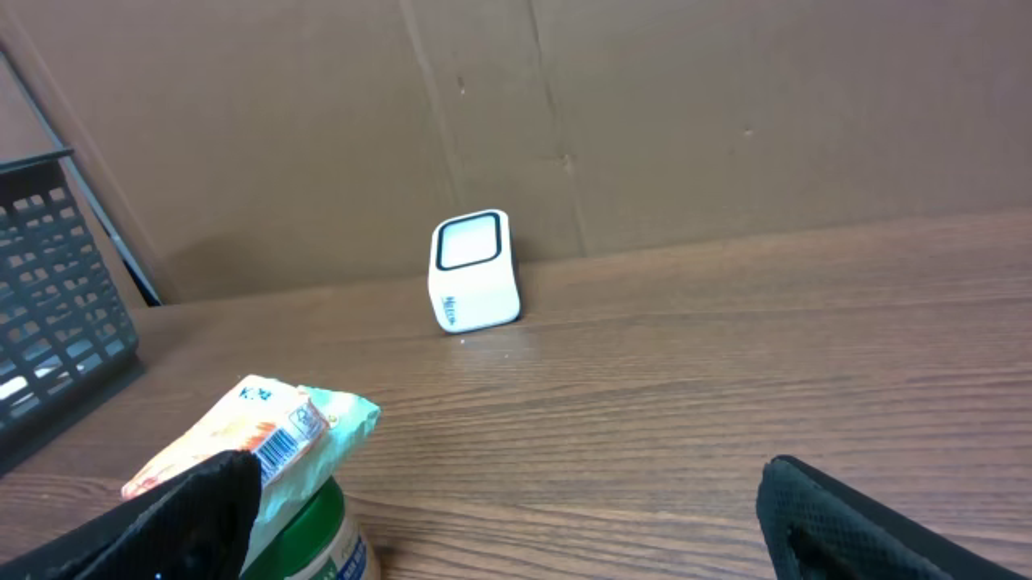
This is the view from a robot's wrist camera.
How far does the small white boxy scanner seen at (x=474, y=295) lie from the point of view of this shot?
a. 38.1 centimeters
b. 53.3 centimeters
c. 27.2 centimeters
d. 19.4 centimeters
b
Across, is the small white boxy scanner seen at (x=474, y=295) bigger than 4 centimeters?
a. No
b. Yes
b
